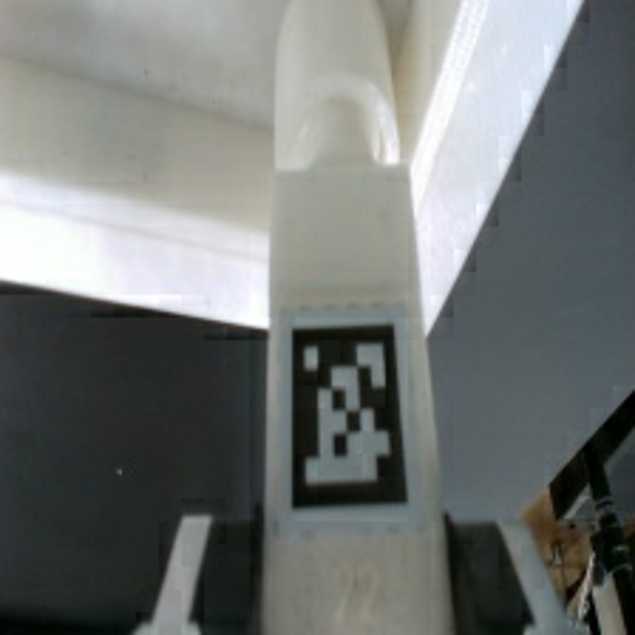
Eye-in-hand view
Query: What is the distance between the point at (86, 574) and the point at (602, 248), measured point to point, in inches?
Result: 13.7in
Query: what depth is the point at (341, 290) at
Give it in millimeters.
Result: 80mm
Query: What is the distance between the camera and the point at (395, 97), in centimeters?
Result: 13.1cm
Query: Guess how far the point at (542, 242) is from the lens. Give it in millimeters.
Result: 183mm
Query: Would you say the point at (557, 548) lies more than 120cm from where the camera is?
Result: yes
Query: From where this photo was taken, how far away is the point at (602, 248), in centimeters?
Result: 18.7cm
